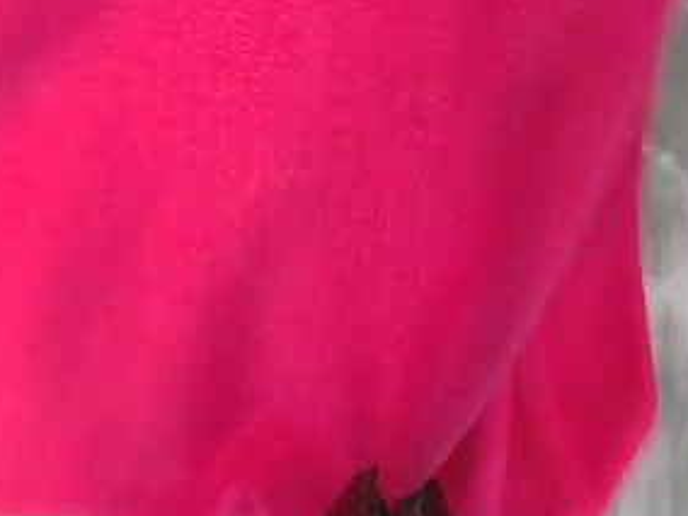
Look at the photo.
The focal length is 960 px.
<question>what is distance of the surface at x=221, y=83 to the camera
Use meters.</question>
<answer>Roughly 0.160 m</answer>
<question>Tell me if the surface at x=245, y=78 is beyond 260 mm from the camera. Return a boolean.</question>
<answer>False</answer>
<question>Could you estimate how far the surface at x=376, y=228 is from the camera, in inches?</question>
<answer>Roughly 6.2 in</answer>
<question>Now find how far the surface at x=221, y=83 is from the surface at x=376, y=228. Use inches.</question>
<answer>Roughly 1.3 in</answer>
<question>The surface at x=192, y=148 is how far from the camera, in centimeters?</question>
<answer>Roughly 16.3 cm</answer>
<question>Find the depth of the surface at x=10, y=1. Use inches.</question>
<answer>Roughly 6.2 in</answer>
